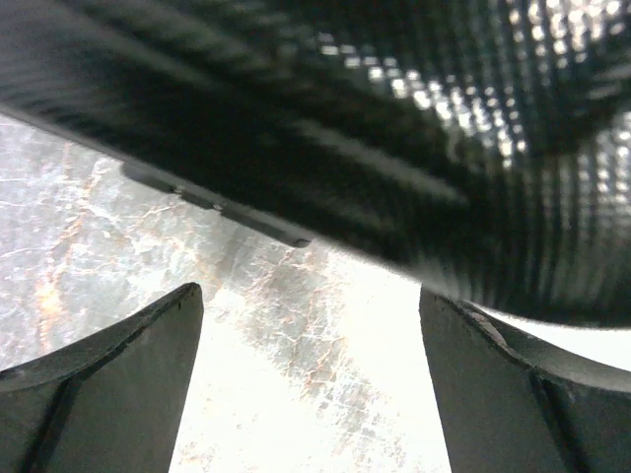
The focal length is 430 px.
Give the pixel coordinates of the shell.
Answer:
[403, 128]

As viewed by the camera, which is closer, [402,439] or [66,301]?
[66,301]

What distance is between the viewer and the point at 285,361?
262 mm

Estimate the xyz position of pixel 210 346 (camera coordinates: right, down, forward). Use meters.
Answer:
(-0.064, 0.067, 0.258)

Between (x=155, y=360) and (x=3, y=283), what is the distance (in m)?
0.200

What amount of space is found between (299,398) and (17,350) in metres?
0.172

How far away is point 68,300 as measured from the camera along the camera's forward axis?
0.819 ft

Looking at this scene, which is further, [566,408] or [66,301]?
[66,301]

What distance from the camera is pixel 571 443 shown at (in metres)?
0.061

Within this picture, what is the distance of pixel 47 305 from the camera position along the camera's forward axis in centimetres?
24.9

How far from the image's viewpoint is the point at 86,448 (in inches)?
2.95

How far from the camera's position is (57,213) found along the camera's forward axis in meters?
0.243

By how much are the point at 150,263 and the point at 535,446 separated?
0.736ft

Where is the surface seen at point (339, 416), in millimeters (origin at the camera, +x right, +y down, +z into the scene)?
(15, 114, 269)

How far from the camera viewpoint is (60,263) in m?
0.247

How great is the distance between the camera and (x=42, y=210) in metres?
0.242

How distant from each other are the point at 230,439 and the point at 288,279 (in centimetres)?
10.9
